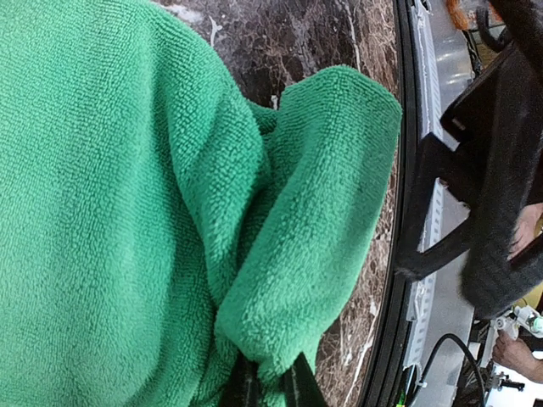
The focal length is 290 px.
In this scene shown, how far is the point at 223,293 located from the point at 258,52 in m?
0.113

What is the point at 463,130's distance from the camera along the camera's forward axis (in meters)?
0.120

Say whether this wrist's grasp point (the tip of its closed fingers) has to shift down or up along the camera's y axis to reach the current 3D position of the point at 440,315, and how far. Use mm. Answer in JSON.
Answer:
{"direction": "down", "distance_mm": 88}

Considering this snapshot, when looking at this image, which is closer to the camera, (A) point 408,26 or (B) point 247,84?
(B) point 247,84

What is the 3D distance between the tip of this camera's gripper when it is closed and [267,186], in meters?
0.060

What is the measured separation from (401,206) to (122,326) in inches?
8.75

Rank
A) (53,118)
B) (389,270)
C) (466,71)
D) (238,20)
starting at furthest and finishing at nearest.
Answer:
(466,71)
(389,270)
(238,20)
(53,118)

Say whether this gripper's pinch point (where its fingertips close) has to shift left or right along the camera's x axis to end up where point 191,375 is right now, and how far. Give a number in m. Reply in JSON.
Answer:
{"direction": "left", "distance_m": 0.027}

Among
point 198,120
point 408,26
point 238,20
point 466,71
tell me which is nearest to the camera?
point 198,120

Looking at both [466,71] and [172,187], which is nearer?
[172,187]

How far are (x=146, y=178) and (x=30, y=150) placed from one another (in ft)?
0.122

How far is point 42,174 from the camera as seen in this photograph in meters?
0.063

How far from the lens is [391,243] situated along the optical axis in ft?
0.700

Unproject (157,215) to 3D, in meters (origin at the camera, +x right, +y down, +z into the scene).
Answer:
(-0.034, 0.004, 0.089)

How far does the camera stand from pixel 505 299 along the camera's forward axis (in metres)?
0.061

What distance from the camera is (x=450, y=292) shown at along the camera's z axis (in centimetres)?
33.1

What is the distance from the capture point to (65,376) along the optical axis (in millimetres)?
62

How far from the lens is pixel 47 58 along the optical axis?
0.198 feet

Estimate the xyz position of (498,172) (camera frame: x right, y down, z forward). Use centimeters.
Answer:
(6.4, -0.9, 6.2)

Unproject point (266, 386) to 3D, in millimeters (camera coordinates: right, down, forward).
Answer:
(1, 51, 71)

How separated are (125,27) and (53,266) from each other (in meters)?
0.073

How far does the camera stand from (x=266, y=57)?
13.6 cm

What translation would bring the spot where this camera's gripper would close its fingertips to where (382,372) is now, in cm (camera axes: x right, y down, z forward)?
(10.0, 9.2, 11.8)

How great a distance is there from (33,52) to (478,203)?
0.654ft

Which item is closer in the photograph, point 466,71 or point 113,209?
point 113,209

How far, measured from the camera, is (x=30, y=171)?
0.199 ft

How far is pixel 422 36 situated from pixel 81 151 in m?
0.418
